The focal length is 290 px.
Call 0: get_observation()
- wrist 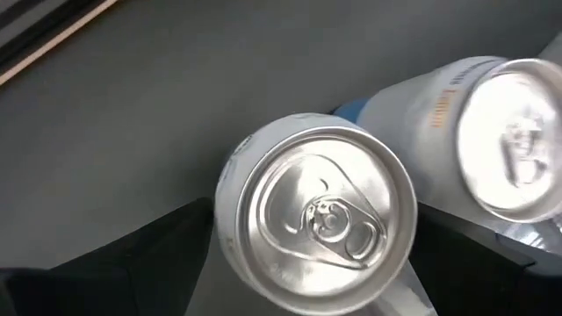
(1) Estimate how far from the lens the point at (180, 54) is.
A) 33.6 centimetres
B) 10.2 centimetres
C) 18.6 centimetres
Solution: C
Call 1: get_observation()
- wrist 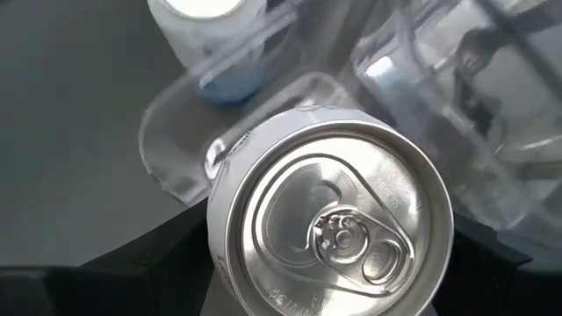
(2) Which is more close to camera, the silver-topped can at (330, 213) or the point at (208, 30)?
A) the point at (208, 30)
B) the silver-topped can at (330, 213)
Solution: B
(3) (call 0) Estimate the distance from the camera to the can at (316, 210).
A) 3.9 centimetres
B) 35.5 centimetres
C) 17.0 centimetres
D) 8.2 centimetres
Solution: D
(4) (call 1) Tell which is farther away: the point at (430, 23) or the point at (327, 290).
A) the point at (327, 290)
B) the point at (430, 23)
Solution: B
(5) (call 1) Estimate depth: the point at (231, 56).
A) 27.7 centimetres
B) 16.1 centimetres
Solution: B
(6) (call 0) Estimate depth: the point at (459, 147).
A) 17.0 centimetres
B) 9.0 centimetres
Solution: B
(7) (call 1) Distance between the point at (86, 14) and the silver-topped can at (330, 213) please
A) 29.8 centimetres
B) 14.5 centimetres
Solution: A
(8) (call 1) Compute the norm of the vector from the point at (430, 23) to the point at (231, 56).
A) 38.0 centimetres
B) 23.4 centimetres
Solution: B
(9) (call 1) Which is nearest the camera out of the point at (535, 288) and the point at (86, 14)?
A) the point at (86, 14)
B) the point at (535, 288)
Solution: B
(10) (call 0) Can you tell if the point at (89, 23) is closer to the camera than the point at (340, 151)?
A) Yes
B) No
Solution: B
